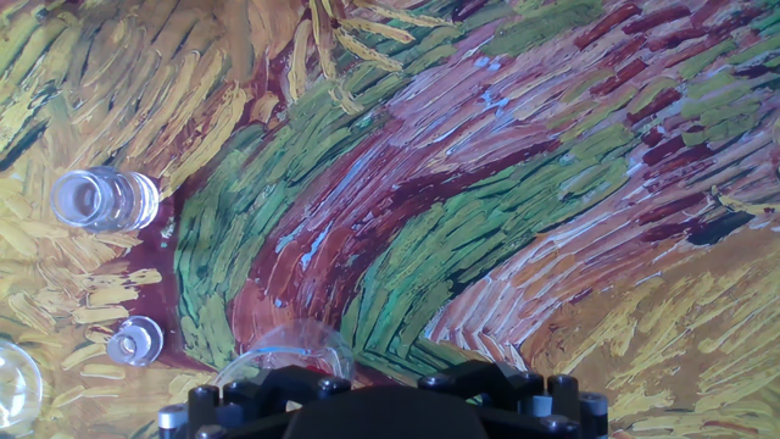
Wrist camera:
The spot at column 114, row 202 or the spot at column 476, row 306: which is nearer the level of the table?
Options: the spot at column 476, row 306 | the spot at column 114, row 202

the spot at column 476, row 306

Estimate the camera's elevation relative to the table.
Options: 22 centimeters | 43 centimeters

43 centimeters

